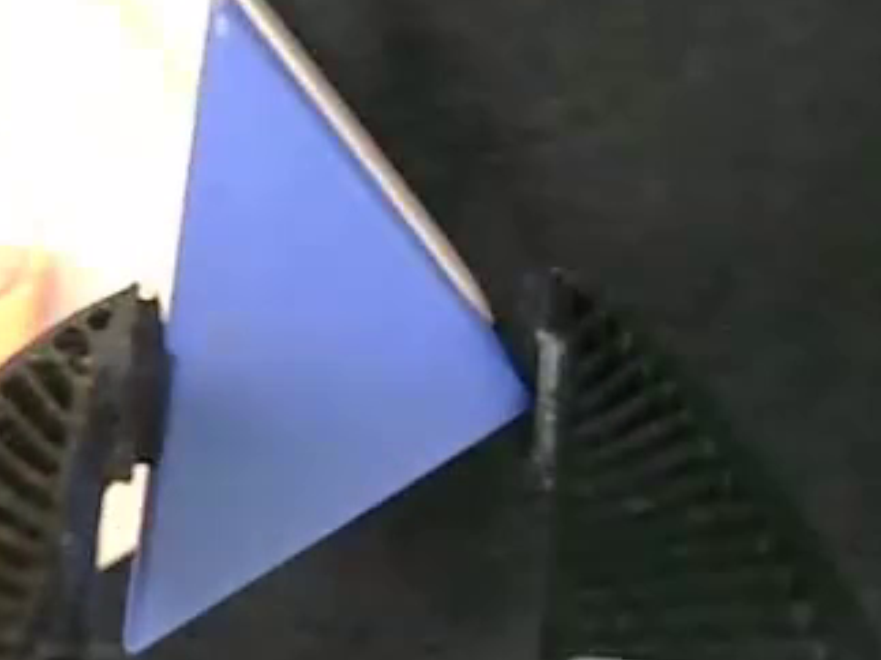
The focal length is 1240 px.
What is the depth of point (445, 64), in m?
0.139
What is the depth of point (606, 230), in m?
0.147
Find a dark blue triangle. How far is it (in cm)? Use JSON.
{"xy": [334, 364], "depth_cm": 12.3}
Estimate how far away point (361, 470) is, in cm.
12.8
